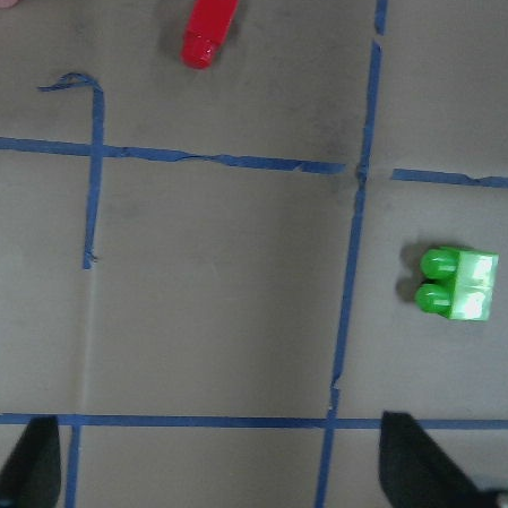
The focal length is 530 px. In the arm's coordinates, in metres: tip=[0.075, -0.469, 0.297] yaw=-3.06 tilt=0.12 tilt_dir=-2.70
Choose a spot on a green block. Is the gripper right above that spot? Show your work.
Green block: at (455, 292)
Going straight down, the gripper lands at: (152, 279)
Error right in the picture ≈ 0.265 m
Error up in the picture ≈ -0.019 m
Picture right, in the arm's axes = (cos(yaw), sin(yaw)) = (cos(-3.06), sin(-3.06)) = (-0.997, -0.082)
Picture up, in the arm's axes = (-sin(yaw), cos(yaw)) = (0.082, -0.997)
Move = error right * picture right + error up * picture up = 0.265 * (-0.997, -0.082) + (-0.019) * (0.082, -0.997) = (-0.266, -0.003) m
Target = tip + move = (0.075, -0.469) + (-0.266, -0.003) = (-0.191, -0.472) m
Distance to move = sqrt((-0.266)^2 + (-0.003)^2) = 0.266 m
Lined up (within 0.02 m)? 0.266 >= 0.02, so no
